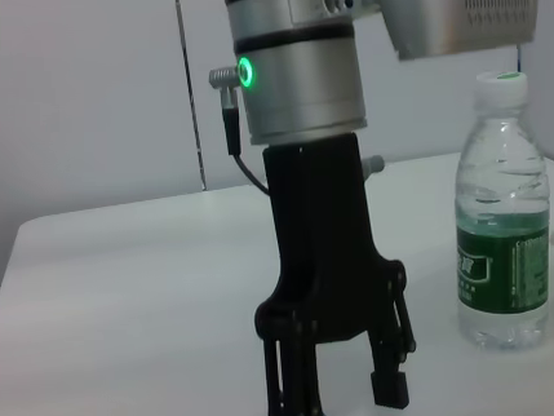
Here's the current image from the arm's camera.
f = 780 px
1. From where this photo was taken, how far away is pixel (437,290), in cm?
It's roughly 60.8 cm from the lens.
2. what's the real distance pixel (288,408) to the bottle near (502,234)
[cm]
My estimate is 18.9 cm.
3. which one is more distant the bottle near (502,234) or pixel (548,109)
Pixel (548,109), I'd say.
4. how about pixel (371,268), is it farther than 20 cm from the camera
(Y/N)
Y
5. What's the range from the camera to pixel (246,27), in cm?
Close to 35.2 cm.
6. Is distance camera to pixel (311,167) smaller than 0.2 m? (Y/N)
N
